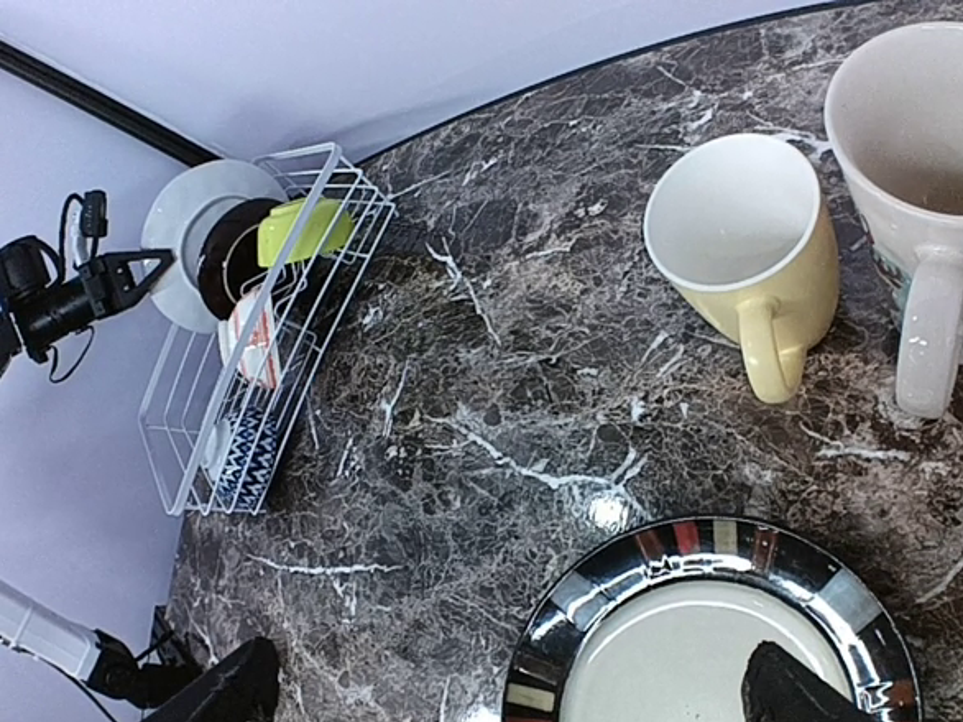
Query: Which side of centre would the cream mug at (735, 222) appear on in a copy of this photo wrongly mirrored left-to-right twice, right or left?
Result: right
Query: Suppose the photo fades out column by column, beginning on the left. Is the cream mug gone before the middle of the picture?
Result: no
